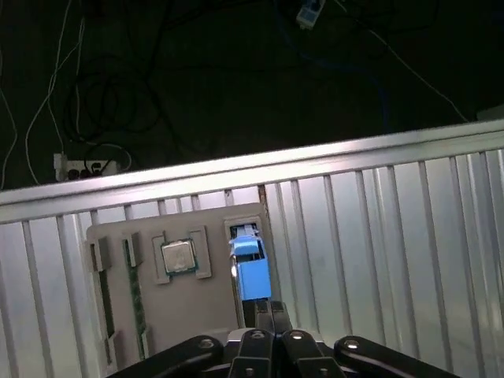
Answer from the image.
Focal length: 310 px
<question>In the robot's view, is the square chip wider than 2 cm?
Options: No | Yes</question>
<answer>Yes</answer>
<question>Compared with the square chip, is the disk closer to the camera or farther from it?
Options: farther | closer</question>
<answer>closer</answer>
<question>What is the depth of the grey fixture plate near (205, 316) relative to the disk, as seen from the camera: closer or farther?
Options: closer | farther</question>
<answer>farther</answer>
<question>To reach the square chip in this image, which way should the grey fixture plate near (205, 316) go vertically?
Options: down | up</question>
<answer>up</answer>
